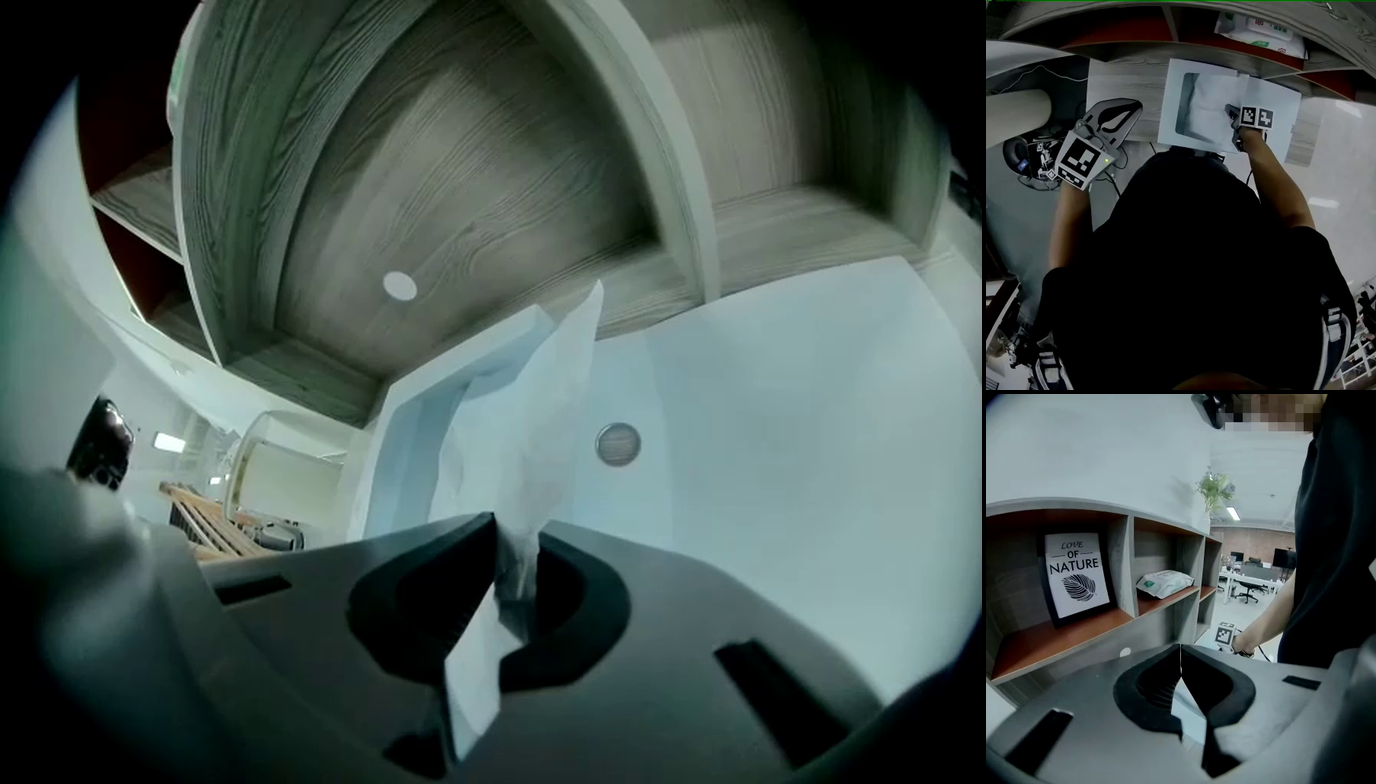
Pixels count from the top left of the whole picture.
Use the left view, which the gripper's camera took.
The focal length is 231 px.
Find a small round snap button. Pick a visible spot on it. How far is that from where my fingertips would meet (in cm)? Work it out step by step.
Where the fingertips would meet: at (479, 504), depth ~ 10.7 cm
Small round snap button: at (617, 446), depth ~ 13.6 cm
Forward = object depth - fingertip depth = 13.6 - 10.7 = 2.9 cm
Right of the fingertips ~ 8.6 cm
Down from the fingertips ~ -2.1 cm
Total distance = sqrt(forward**2 + right**2 + down**2) = sqrt(2.9**2 + 8.6**2 + (-2.1)**2) = 9.3 cm
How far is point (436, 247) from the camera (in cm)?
24.6
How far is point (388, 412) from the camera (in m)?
0.260
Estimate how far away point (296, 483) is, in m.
0.782
